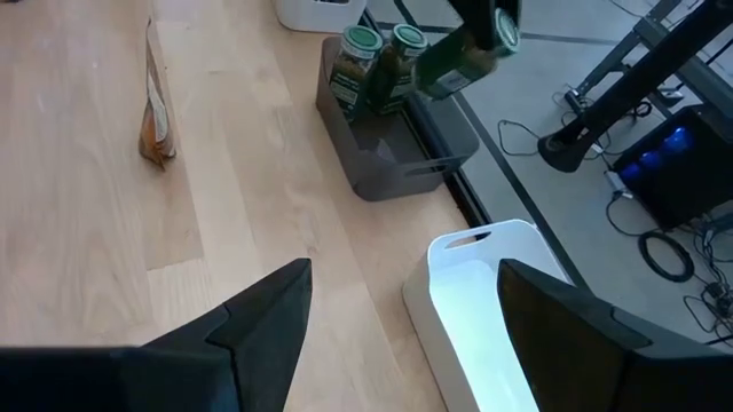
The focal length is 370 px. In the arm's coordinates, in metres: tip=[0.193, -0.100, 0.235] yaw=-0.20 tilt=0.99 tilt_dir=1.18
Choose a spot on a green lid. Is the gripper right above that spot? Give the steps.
Green lid: pixel (362, 38)
Spot straight below the gripper: (300, 394)
Offset right in the image ~ 0.018 m
Offset up in the image ~ 0.334 m
Image right, in the arm's axes = (cos(yaw), sin(yaw)) = (cos(-0.20), sin(-0.20)) = (0.980, -0.199)
Image up, in the arm's axes = (-sin(yaw), cos(yaw)) = (0.199, 0.980)
Move = offset right * image right + offset up * image up = 0.018 * (0.980, -0.199) + 0.334 * (0.199, 0.980) = (0.084, 0.324) m
Target = tip + move = (0.193, -0.100) + (0.084, 0.324) = (0.277, 0.224) m
Length of the move = sqrt(0.084**2 + 0.324**2) = 0.335 m
Lined up (within 0.02 m)? 0.335 >= 0.02, so no
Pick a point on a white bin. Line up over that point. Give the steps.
White bin: pixel (449, 291)
Spot straight below the gripper: (300, 394)
Offset right in the image ~ 0.147 m
Offset up in the image ~ 0.105 m
Image right, in the arm's axes = (cos(yaw), sin(yaw)) = (cos(-0.20), sin(-0.20)) = (0.980, -0.199)
Image up, in the arm's axes = (-sin(yaw), cos(yaw)) = (0.199, 0.980)
Move = offset right * image right + offset up * image up = 0.147 * (0.980, -0.199) + 0.105 * (0.199, 0.980) = (0.165, 0.074) m
Target = tip + move = (0.193, -0.100) + (0.165, 0.074) = (0.358, -0.026) m
Length of the move = sqrt(0.165**2 + 0.074**2) = 0.181 m
Already lined up (within 0.02 m)? 0.181 >= 0.02, so no
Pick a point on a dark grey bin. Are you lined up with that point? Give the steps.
Dark grey bin: pixel (395, 167)
Spot straight below the gripper: (300, 394)
Offset right in the image ~ 0.068 m
Offset up in the image ~ 0.204 m
Image right, in the arm's axes = (cos(yaw), sin(yaw)) = (cos(-0.20), sin(-0.20)) = (0.980, -0.199)
Image up, in the arm's axes = (-sin(yaw), cos(yaw)) = (0.199, 0.980)
Move = offset right * image right + offset up * image up = 0.068 * (0.980, -0.199) + 0.204 * (0.199, 0.980) = (0.107, 0.186) m
Target = tip + move = (0.193, -0.100) + (0.107, 0.186) = (0.300, 0.086) m
Length of the move = sqrt(0.107**2 + 0.186**2) = 0.215 m
Lined up (within 0.02 m)? 0.215 >= 0.02, so no
